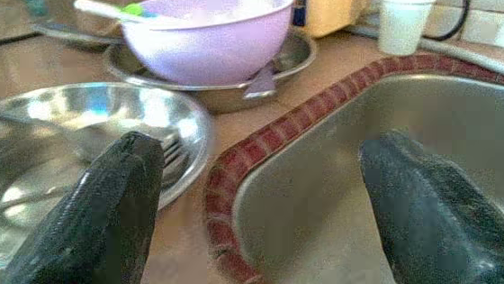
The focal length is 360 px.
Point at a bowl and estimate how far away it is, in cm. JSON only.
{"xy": [237, 30], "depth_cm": 24.5}
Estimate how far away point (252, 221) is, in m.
0.23
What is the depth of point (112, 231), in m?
0.06
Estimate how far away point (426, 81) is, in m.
0.36
